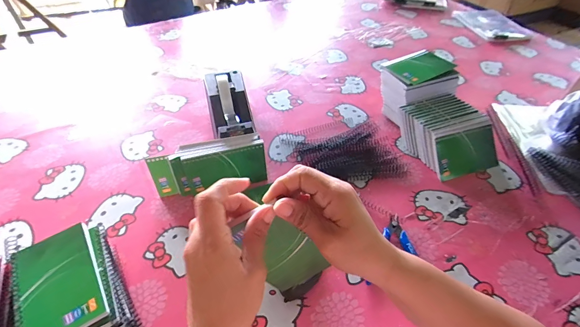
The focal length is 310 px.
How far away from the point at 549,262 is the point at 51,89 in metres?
1.061

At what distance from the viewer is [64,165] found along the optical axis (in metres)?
0.571

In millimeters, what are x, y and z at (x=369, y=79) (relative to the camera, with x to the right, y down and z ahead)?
(200, -210, 775)

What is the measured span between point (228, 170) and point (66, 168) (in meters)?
0.314

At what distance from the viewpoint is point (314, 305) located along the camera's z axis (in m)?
0.405

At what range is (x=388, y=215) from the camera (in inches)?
19.15

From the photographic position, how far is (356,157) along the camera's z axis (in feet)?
1.883

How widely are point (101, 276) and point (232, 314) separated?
0.751ft

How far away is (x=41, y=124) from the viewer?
2.157ft

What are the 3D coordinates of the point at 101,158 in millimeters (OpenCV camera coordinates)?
(-357, -9, 585)

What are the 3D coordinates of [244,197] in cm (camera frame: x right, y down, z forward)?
(-3.9, 2.9, 26.8)

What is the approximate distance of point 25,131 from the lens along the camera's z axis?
645 mm

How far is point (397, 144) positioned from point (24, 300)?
0.610 metres

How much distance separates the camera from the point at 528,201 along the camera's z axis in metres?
0.529

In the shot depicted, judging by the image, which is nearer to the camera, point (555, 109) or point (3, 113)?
point (555, 109)

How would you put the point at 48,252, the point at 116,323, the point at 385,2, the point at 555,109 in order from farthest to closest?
1. the point at 385,2
2. the point at 555,109
3. the point at 48,252
4. the point at 116,323

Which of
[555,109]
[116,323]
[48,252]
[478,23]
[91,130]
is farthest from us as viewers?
[478,23]

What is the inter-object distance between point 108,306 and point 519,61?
1174 mm

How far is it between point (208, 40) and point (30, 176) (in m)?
0.869

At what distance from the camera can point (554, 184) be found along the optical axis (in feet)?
1.799

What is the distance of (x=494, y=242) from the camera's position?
1.543 ft

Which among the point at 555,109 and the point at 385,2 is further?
the point at 385,2

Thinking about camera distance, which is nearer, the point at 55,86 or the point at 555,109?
the point at 555,109
